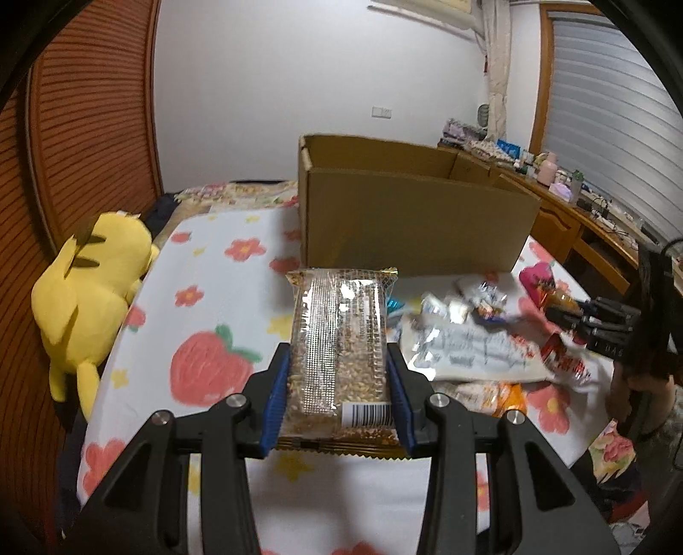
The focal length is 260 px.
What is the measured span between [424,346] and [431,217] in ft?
0.45

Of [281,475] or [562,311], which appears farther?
[562,311]

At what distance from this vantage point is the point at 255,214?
40.8cm

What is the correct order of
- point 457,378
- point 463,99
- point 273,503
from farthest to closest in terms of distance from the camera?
point 463,99
point 457,378
point 273,503

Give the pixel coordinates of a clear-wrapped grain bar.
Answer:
(340, 350)

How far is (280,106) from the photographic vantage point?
161.2cm

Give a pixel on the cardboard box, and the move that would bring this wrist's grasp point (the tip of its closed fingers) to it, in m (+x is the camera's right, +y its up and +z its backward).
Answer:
(410, 222), offset (0.071, 0.095, -0.121)

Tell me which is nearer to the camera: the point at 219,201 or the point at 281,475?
the point at 281,475

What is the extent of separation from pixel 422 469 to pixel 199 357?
19.1 centimetres

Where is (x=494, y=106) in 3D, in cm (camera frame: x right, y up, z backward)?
(124.9, 142.1, -147.7)

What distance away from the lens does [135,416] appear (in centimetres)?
13.5

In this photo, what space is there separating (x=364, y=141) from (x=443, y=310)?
12.52 inches

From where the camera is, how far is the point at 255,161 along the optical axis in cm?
184.3

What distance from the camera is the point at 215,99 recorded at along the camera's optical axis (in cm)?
143.3

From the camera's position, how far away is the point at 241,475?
0.156 feet

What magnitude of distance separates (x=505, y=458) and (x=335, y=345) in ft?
0.25

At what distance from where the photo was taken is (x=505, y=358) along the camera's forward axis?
0.19 metres

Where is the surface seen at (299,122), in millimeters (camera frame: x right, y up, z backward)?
(-307, 1233, -1728)

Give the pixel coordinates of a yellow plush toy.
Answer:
(90,295)

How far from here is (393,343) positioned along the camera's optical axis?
112 millimetres
